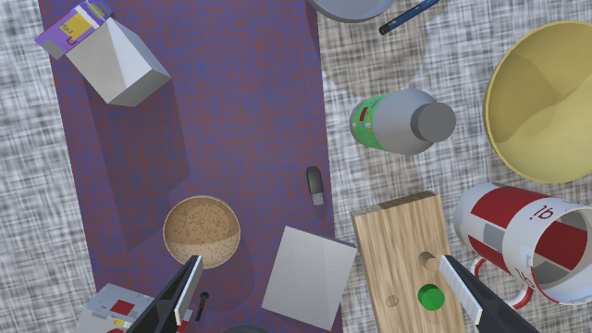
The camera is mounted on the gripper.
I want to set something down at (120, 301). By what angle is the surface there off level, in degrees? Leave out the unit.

90

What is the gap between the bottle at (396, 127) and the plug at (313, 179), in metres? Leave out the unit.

0.058

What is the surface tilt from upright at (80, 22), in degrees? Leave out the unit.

61

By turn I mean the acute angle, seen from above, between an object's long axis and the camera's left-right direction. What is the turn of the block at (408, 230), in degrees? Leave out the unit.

76

